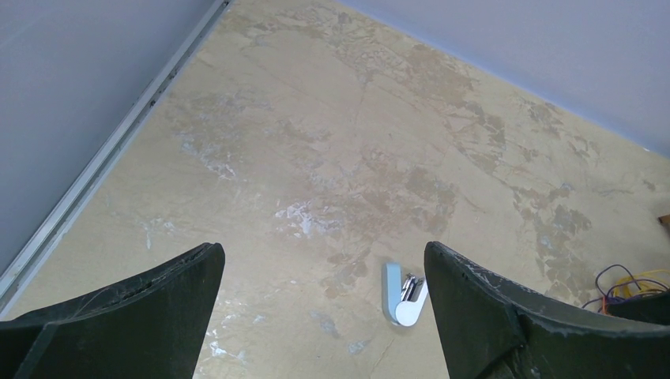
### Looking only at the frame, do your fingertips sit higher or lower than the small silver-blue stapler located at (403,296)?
The fingertips are higher in the frame.

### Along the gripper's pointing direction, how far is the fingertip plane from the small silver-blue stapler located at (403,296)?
0.084 metres ahead.

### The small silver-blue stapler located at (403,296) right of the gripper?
Yes.

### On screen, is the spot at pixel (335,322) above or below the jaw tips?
In the frame, the spot at pixel (335,322) is below the jaw tips.

